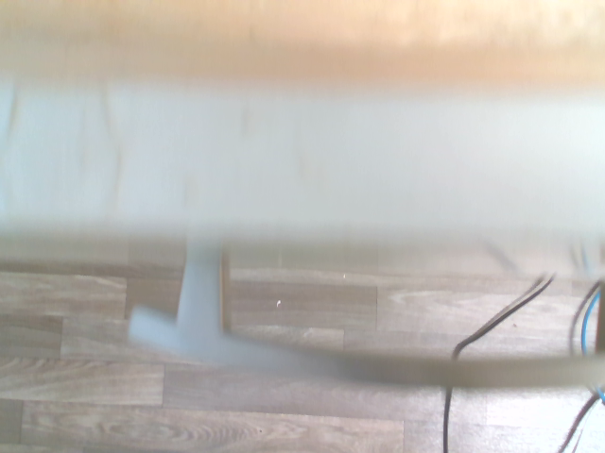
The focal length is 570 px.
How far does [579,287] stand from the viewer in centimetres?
88.9

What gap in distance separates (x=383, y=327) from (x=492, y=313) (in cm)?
16.9

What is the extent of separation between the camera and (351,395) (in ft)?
2.919

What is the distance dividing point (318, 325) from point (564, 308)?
379 mm

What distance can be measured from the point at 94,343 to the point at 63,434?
147 millimetres

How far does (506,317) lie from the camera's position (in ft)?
2.917

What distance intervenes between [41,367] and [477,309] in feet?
2.266

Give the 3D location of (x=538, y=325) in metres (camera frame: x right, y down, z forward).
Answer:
(0.359, 0.160, 0.886)

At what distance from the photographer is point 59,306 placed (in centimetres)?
92.0

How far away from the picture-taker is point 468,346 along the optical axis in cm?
88.7

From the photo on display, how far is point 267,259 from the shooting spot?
2.899ft

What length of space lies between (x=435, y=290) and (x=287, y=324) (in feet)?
0.777

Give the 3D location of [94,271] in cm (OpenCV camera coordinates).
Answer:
(-33.5, 8.0, 92.2)

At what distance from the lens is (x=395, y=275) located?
89.8cm

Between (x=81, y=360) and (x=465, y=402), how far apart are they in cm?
59.9

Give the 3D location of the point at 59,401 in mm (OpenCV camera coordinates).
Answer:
(-384, 284, 907)

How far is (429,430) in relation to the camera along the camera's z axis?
87.9cm

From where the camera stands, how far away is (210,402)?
896 millimetres
